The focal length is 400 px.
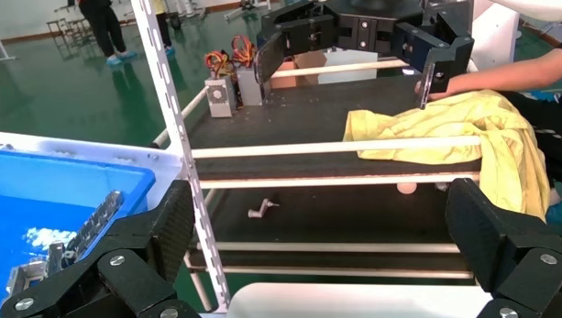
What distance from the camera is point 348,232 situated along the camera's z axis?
1481 mm

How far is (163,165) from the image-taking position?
0.627 meters

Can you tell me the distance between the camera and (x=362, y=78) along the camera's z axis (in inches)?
70.21

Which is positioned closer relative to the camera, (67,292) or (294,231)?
(67,292)

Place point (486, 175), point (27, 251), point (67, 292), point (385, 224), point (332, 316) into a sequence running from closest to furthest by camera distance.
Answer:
point (67, 292) → point (27, 251) → point (332, 316) → point (486, 175) → point (385, 224)

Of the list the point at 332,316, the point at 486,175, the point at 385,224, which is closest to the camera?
the point at 332,316

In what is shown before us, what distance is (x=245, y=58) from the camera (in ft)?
5.301

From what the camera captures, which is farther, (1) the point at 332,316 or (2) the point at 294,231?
(2) the point at 294,231

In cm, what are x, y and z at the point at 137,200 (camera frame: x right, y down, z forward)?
(-17.4, 5.1, 49.2)

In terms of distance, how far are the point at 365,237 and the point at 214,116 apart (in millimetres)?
737

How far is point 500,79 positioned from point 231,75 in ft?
3.123

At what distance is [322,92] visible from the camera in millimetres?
1634

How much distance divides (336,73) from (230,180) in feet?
2.729

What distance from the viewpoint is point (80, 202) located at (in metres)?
0.564

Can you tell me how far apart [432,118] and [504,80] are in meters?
0.316

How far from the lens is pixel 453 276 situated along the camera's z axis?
4.298 feet

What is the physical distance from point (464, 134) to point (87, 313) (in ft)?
3.809

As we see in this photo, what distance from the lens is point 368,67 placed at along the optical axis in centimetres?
170.6

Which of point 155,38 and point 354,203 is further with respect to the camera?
point 354,203

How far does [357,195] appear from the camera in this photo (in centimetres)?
165.8

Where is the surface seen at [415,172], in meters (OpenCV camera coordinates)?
(0.388, 0.040, 1.131)

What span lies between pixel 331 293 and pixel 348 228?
2.360ft

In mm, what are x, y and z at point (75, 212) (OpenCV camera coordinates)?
(-282, 73, 555)
